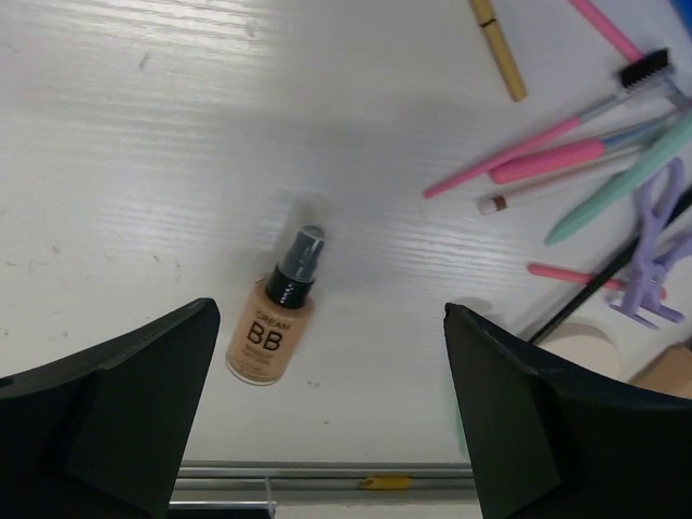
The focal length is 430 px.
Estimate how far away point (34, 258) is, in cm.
22.6
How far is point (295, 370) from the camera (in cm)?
28.3
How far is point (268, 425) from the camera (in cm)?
30.6
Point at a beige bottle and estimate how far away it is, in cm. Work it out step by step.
Location: (279, 307)
Edges: (246, 381), (315, 226)
Apparent size = √((315 − 246)² + (381 − 226)²) = 170 px
Actual size ≈ 9.5 cm
Distance from the camera = focal length × actual size / apparent size = 430 × 9.5 / 170 = 24.0 cm
